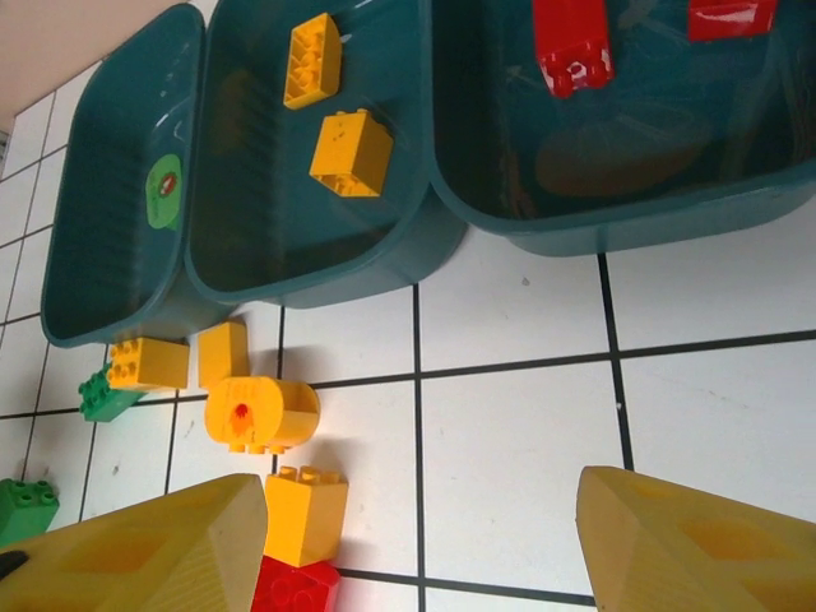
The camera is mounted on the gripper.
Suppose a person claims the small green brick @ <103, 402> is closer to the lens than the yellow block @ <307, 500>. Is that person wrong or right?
Wrong

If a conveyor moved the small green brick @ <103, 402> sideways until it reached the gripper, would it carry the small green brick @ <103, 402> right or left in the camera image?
Right

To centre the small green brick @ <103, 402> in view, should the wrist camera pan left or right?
Left

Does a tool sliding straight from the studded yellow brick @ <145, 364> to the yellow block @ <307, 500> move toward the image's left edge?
No

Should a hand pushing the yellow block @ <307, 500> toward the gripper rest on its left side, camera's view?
Yes

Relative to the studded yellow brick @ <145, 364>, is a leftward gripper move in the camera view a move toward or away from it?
Toward

